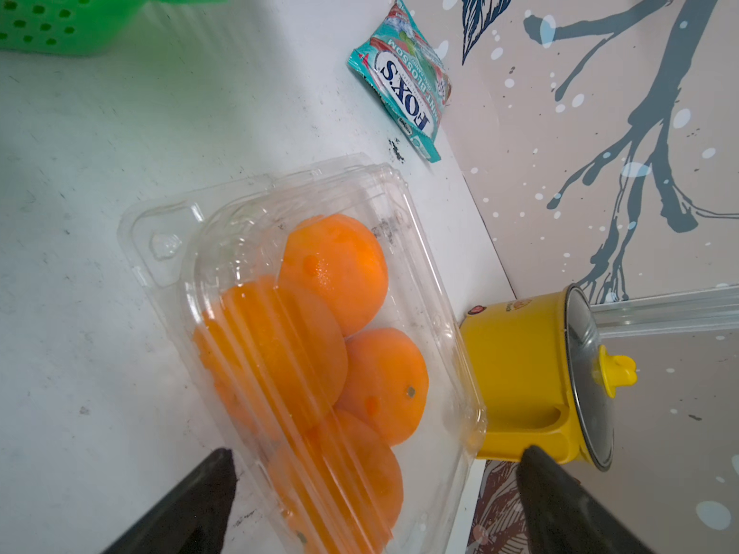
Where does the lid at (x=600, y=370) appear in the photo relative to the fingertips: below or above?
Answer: Above.
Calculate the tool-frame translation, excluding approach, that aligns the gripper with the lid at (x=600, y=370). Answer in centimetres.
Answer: Right: 21.3 cm; down: 12.2 cm.
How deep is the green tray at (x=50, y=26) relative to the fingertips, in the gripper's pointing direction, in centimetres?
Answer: 10.4 cm.
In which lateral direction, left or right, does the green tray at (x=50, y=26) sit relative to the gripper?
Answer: Left.
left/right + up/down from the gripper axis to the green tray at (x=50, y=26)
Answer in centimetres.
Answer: Left: 14.3 cm; up: 11.8 cm.
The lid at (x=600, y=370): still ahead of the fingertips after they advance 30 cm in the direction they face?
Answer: Nope.
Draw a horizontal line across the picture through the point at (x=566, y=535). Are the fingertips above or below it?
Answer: Above.
